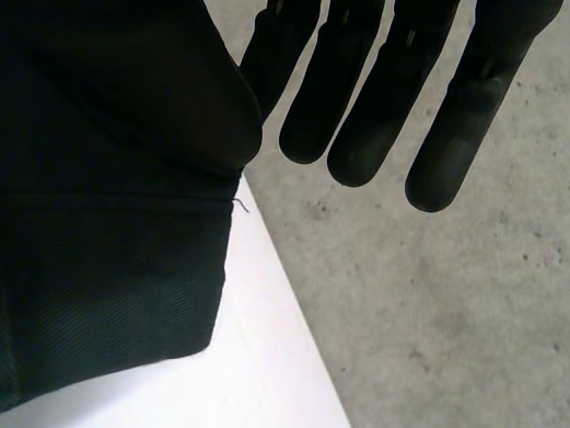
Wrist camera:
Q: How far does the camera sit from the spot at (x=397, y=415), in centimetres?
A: approximately 50 centimetres
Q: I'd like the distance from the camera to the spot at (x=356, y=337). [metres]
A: approximately 0.52 metres
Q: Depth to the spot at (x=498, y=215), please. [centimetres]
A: approximately 48 centimetres
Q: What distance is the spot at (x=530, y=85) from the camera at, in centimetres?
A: approximately 47 centimetres
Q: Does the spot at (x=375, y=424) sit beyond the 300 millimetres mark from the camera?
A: yes
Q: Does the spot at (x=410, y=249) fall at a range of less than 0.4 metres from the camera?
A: no
